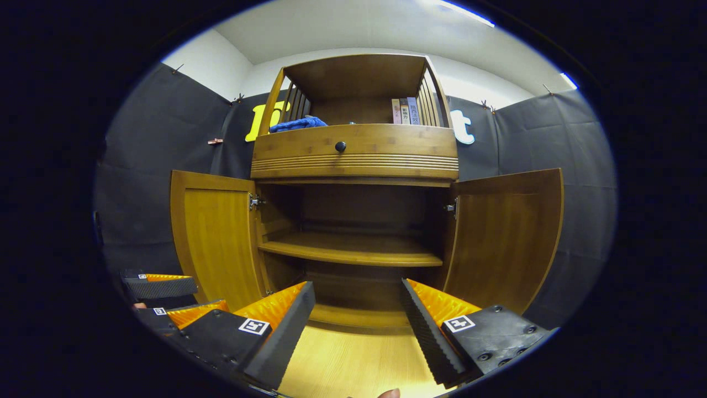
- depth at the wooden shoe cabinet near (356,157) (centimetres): 40
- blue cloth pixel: (298,124)
